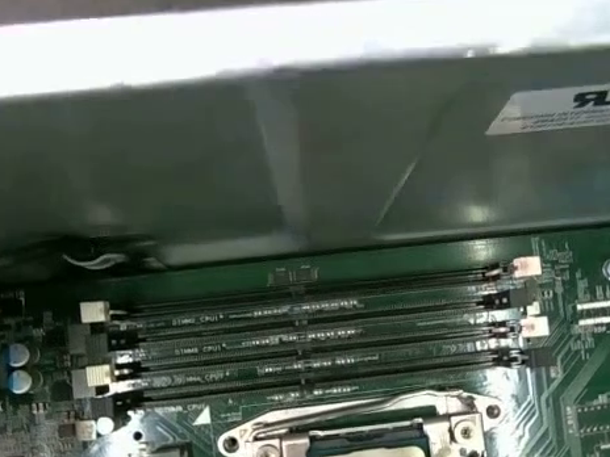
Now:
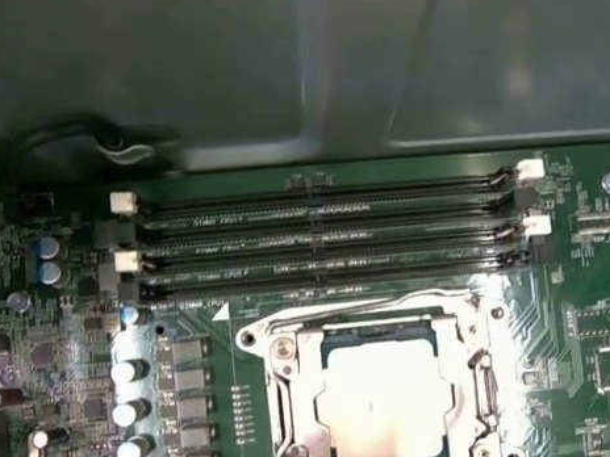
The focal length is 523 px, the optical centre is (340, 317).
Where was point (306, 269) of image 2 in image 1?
[292, 370]
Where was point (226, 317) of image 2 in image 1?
[208, 421]
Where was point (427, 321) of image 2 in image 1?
[419, 424]
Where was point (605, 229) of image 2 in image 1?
[606, 318]
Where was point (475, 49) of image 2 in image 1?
[465, 178]
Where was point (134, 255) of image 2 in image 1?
[107, 369]
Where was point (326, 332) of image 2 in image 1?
[313, 438]
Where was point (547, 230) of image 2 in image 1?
[545, 331]
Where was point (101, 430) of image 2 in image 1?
out of view
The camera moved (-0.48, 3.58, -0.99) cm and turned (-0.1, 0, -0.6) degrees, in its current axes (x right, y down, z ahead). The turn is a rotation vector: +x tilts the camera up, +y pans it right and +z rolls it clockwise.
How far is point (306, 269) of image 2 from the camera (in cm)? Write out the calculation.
Match in image 1: (292, 370)
Lens distortion: small
Corrected for the turn = (292, 370) rotated by (0.1, 0, 0.6) degrees = (291, 369)
Parallax in y = 369 - 269 = 100 px
Pixels from centre = 369 - 317 = 52 px
Depth = (focal length * move down - pixels from centre * move ahead) / parallax = (523 * 3.58 - 52 * (-0.99)) / 100 = (1872.34 - (-51.48)) / 100 = 1923.82 / 100 = 19.2 cm
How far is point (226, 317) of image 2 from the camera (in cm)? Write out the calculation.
Match in image 1: (208, 421)
Lens distortion: small
Corrected for the turn = (208, 421) rotated by (0.1, 0, 0.6) degrees = (207, 419)
Parallax in y = 419 - 317 = 102 px
Pixels from centre = 419 - 317 = 102 px
Depth = (focal length * move down - pixels from centre * move ahead) / parallax = (523 * 3.58 - 102 * (-0.99)) / 102 = (1872.34 - (-100.98)) / 102 = 1973.32 / 102 = 19.3 cm
